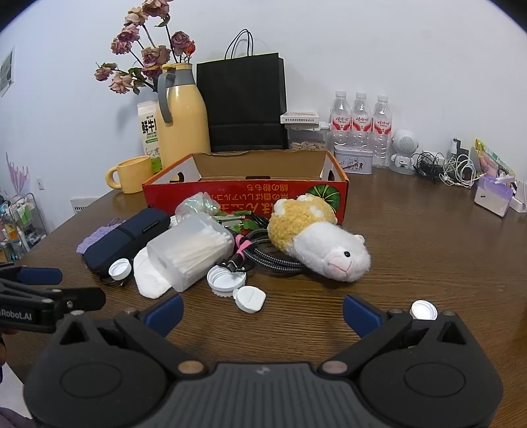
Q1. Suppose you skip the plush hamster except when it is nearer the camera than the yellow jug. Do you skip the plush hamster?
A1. no

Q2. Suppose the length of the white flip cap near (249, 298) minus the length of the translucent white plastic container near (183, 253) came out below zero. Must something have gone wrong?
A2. no

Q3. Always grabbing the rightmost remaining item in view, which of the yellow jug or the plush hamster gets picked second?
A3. the yellow jug

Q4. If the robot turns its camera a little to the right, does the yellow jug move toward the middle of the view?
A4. no

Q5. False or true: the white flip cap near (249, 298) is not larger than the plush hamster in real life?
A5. true

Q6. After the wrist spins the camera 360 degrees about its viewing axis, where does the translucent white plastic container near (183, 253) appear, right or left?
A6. left

